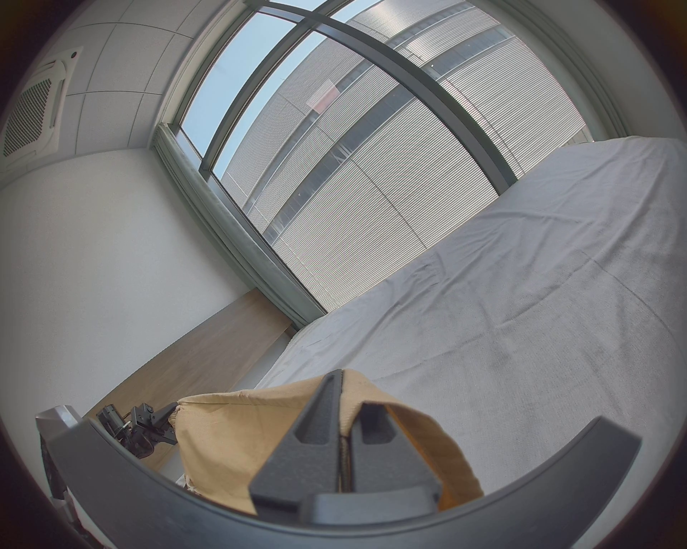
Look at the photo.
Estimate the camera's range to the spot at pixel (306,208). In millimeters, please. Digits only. 1147
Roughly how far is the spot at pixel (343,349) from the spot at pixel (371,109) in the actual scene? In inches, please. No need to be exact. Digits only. 48
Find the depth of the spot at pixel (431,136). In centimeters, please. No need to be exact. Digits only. 78
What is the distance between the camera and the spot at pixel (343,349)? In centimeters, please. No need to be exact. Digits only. 60
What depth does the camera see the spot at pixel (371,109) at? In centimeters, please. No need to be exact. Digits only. 81
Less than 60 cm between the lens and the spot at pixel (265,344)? No.
